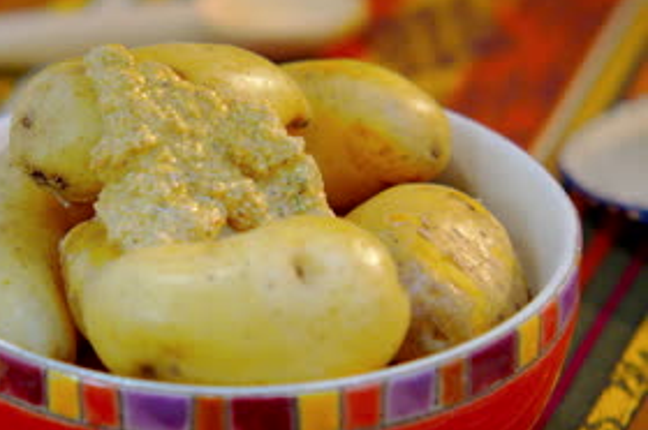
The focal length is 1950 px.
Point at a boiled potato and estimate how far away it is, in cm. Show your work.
Pixel: (239, 304)
Edges: (72, 299), (406, 304)
Apparent size = sqrt((406 - 72)^2 + (304 - 299)^2) = 334 px
True size: about 7.1 cm
Depth = focal length * true size / apparent size = 1950 * 7.1 / 334 = 41.5 cm
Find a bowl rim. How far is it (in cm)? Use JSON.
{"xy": [248, 391], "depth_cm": 40.6}
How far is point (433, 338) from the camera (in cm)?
44.4
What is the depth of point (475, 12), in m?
0.776
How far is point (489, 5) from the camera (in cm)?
78.2
